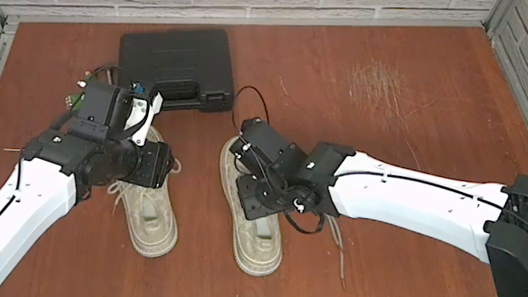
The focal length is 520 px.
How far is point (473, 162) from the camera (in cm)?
100.1
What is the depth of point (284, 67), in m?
1.157
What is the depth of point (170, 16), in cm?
126.5
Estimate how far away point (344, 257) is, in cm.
87.7
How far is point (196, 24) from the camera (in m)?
1.247
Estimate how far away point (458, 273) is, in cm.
87.4
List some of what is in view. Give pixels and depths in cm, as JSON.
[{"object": "black plastic tool case", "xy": [185, 65], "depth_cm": 110.1}]
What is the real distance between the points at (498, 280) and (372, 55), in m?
0.742
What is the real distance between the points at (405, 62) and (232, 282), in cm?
62.6
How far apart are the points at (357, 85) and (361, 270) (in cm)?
39.7
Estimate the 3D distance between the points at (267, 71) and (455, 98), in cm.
40.1
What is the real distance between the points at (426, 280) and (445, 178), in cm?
41.3
